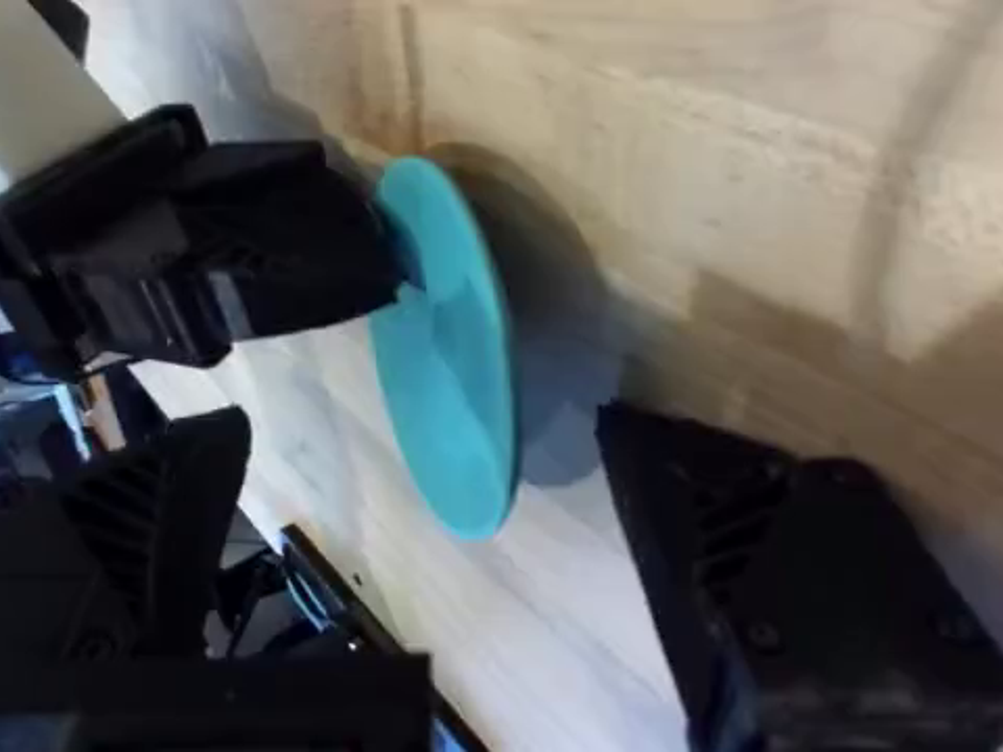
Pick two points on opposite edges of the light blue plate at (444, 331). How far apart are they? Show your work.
Actual size ≈ 11.0 cm
Edge pixels: (423, 159), (461, 535)
Size in pixels = √((461 − 423)² + (535 − 159)²) = 378 px
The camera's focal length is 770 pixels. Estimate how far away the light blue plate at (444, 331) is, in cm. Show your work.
Distance from the camera = focal length × actual size / size in pixels = 770 × 11.0 / 378 = 22.4 cm
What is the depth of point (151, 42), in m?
0.37
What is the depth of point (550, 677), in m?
0.29
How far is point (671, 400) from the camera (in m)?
0.19
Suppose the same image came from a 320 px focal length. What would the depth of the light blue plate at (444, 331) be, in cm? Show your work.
Distance from the camera = focal length × actual size / size in pixels = 320 × 11.0 / 378 = 9.3 cm
